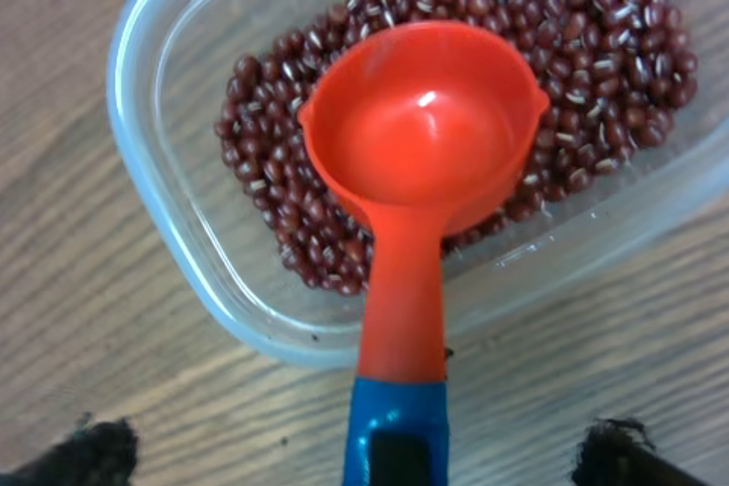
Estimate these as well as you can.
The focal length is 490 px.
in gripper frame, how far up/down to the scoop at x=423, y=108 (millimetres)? It's 53 millimetres up.
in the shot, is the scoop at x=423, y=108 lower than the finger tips No.
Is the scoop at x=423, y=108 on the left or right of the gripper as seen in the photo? From what I can see, right.
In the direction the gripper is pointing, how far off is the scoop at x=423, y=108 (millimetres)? Close to 95 millimetres.
